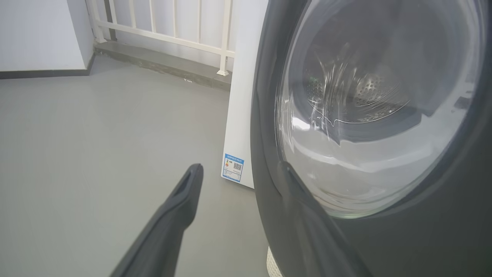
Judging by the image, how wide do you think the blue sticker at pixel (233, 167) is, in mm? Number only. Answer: 63
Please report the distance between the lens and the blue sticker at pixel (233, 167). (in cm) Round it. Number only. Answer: 61
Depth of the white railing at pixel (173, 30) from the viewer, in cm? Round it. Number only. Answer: 125
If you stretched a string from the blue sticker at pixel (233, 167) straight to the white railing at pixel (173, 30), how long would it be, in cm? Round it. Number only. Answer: 111
